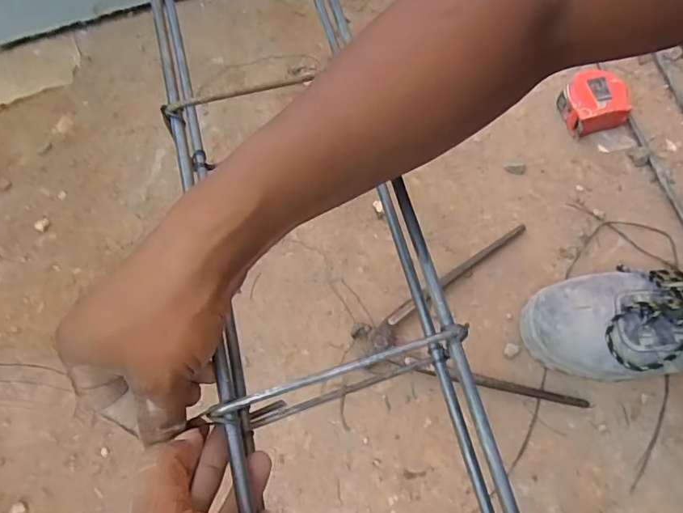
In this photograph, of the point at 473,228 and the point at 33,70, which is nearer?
the point at 473,228

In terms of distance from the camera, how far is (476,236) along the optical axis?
568 mm

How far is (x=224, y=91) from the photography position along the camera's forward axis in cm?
65.9

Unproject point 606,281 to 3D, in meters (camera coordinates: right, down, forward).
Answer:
(0.270, 0.026, 0.494)

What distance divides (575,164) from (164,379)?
554 millimetres

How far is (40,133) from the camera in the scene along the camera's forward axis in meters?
0.654

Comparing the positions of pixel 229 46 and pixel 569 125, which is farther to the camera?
pixel 229 46

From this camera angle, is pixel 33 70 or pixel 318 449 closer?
pixel 318 449

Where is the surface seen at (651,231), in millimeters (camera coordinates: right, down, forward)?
(361, -29, 563)

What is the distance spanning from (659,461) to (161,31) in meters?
0.570

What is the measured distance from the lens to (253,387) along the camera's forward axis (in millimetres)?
514

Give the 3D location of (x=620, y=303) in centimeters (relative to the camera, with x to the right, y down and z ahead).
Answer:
(27.3, 4.6, 47.5)

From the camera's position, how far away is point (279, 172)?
0.218 meters

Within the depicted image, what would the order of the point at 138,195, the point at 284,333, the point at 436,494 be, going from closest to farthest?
1. the point at 436,494
2. the point at 284,333
3. the point at 138,195

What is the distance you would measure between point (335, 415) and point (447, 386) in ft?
0.719

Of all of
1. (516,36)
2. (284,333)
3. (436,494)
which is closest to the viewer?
(516,36)

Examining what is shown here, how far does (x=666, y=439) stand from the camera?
1.544ft

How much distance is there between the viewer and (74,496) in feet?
1.564

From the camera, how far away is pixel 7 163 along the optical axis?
63.5cm

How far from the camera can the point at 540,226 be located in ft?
1.856

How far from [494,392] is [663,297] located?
0.185 m

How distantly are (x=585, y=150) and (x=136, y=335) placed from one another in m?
0.580

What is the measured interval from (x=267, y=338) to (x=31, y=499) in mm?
260
